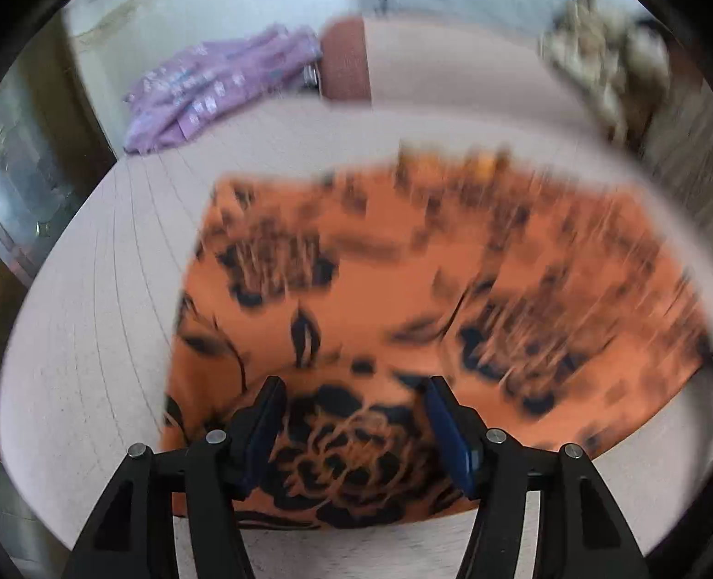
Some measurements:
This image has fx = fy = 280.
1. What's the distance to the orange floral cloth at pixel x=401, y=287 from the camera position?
about 15.1 centimetres
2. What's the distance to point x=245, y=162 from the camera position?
about 31.4 centimetres
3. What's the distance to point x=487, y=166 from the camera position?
about 24.3 centimetres
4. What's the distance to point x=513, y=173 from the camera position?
about 23.6 centimetres
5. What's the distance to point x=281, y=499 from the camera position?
about 9.0 centimetres
